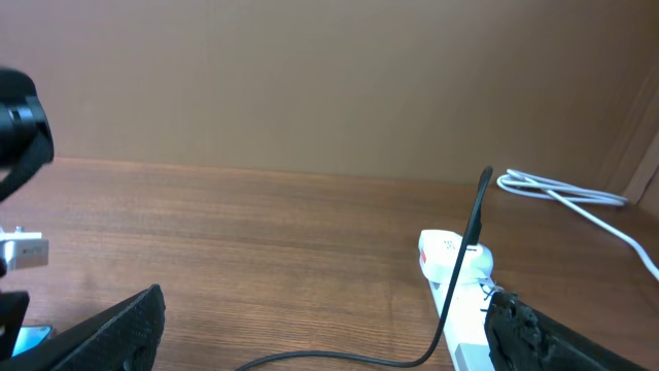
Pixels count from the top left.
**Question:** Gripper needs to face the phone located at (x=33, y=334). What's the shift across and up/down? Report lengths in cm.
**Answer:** 24.9 left, 16.1 down

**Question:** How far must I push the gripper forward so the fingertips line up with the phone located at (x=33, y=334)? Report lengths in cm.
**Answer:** 12.9

